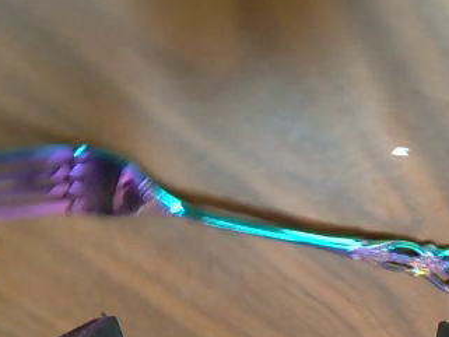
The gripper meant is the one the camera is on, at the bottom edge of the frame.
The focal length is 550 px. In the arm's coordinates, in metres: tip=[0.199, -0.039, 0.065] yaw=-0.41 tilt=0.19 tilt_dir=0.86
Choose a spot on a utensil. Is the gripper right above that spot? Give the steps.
Utensil: pixel (42, 179)
Where the gripper would land: (271, 213)
Offset right in the picture ~ -0.073 m
Offset up in the picture ~ 0.017 m
Picture right, in the arm's axes = (cos(yaw), sin(yaw)) = (cos(-0.41), sin(-0.41)) = (0.917, -0.399)
Picture up, in the arm's axes = (-sin(yaw), cos(yaw)) = (0.399, 0.917)
Move = offset right * picture right + offset up * picture up = -0.073 * (0.917, -0.399) + 0.017 * (0.399, 0.917) = (-0.060, 0.045) m
New position = tip + move = (0.199, -0.039) + (-0.060, 0.045) = (0.139, 0.006) m
Length of the move = sqrt((-0.060)**2 + 0.045**2) = 0.075 m
Lined up (within 0.02 m)? 0.075 >= 0.02, so no
